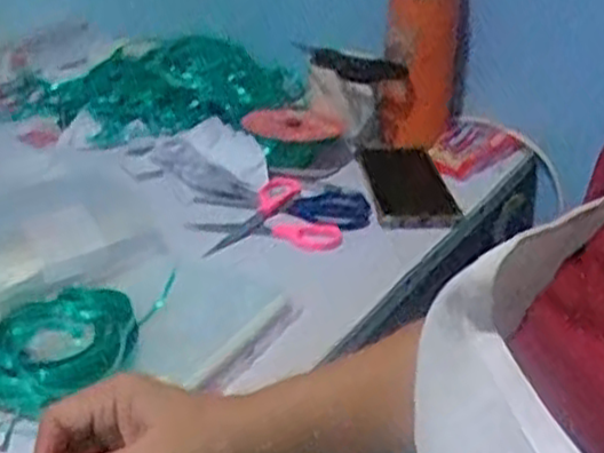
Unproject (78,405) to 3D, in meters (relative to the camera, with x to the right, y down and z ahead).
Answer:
(-0.126, 0.101, 0.465)

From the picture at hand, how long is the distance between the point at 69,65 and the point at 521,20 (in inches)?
23.05

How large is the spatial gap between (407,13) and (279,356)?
44.7cm

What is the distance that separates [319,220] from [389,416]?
0.31 metres

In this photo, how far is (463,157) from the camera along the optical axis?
3.002 feet

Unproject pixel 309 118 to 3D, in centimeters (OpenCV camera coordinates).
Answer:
(0.8, -11.8, 90.9)

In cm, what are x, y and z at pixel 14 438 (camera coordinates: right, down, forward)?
(-18.1, 13.4, 51.6)

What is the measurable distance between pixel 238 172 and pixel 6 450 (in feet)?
1.37

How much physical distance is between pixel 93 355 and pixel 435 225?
35.8 centimetres

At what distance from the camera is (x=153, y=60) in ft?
3.63

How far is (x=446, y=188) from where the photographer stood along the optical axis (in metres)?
0.87

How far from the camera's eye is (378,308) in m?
0.68

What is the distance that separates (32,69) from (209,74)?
0.23 metres

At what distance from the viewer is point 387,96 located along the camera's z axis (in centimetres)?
92.0

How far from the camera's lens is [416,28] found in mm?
900

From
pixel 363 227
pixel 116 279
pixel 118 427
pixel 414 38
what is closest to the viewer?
pixel 118 427

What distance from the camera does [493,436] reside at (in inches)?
11.91

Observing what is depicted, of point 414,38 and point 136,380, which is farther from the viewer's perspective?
point 414,38

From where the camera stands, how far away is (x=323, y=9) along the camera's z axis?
1023 millimetres

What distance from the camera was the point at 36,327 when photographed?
580 millimetres

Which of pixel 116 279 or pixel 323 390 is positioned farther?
pixel 116 279

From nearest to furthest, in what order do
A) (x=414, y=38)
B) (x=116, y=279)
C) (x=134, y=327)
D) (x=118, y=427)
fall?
(x=118, y=427)
(x=134, y=327)
(x=116, y=279)
(x=414, y=38)

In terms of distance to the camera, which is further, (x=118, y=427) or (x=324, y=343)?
(x=324, y=343)
